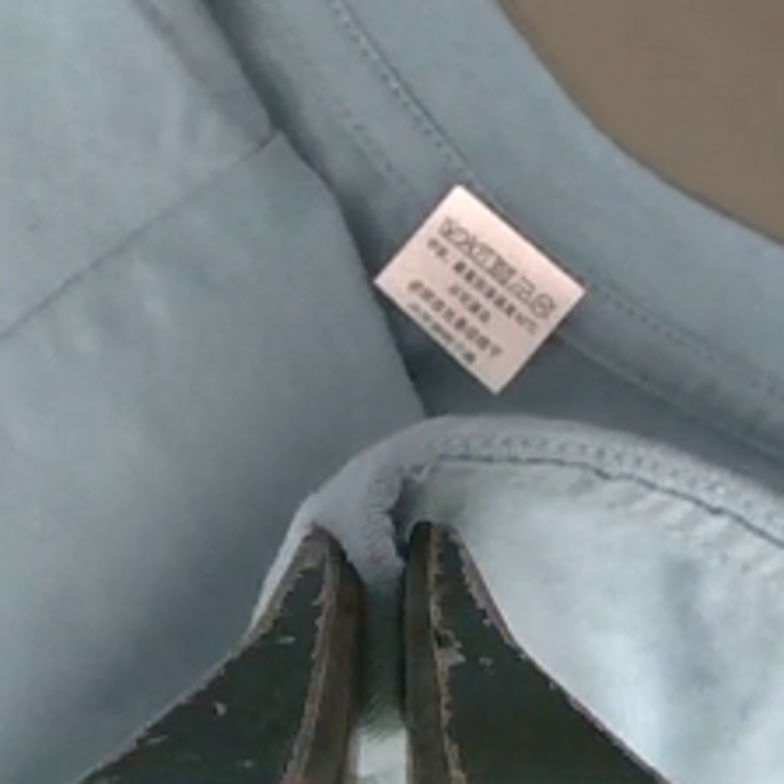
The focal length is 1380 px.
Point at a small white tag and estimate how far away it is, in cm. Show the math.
Position in the image: (477, 281)
Edge pixels: (415, 235), (540, 342)
Size in pixels = sqrt((540 - 415)**2 + (342 - 235)**2) = 165 px
True size ~ 2.5 cm
Distance = focal length * true size / size in pixels = 1380 * 2.5 / 165 = 20.9 cm
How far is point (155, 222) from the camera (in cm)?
20.7
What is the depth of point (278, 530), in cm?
21.9
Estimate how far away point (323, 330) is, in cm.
21.2
